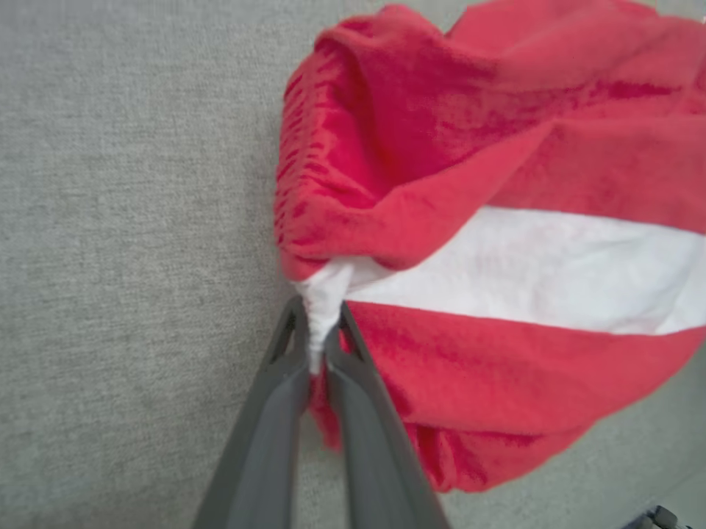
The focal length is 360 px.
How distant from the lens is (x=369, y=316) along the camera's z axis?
112 millimetres

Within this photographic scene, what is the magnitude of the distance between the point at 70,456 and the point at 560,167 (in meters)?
0.18

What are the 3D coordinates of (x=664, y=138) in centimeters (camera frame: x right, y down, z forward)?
(10.9, -4.4, 13.1)

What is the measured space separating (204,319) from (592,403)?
129 mm

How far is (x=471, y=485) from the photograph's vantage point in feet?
0.39

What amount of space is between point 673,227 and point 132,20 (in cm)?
22.0

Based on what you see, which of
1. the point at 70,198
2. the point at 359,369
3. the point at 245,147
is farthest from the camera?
the point at 245,147

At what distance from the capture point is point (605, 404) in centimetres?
12.1

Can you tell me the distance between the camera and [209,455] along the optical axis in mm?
103

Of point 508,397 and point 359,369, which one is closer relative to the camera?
point 359,369

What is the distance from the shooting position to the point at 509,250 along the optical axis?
13.1cm

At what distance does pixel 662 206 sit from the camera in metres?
0.14

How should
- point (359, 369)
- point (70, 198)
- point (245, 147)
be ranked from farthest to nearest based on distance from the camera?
point (245, 147)
point (70, 198)
point (359, 369)

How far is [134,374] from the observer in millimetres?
100

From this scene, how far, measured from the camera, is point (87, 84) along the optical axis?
0.386 ft

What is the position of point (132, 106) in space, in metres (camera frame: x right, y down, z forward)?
(-0.077, -0.055, 0.121)

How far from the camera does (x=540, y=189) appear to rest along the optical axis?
0.13 m

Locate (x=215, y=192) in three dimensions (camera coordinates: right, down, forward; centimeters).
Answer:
(-4.8, -2.5, 12.3)

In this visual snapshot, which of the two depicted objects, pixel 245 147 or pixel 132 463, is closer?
pixel 132 463

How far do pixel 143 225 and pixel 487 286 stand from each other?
11.7 centimetres

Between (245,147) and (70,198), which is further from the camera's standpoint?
(245,147)

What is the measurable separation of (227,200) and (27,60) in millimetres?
83

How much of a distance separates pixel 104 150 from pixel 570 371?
17.0 centimetres
